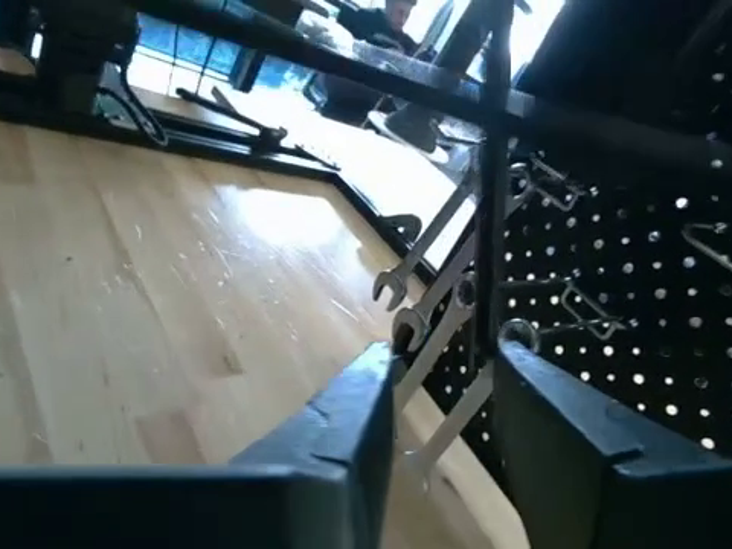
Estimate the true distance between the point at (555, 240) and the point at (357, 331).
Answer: approximately 221 millimeters
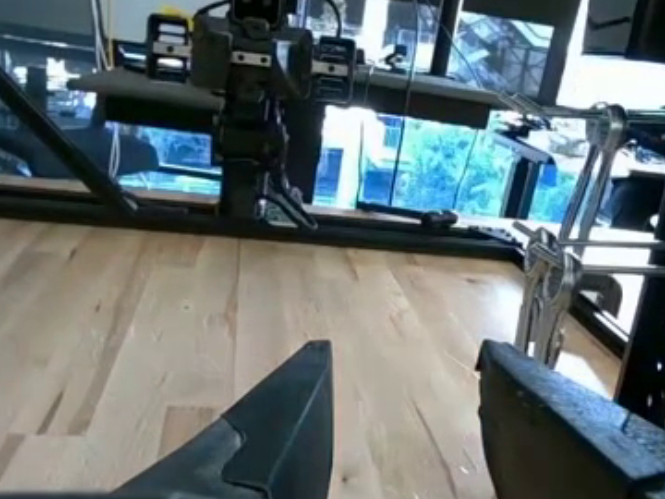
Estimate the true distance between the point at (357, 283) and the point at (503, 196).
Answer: approximately 2475 millimeters
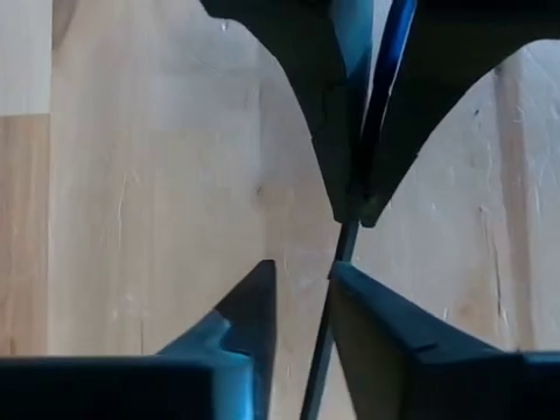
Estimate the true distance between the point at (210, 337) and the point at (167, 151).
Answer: approximately 105 millimeters
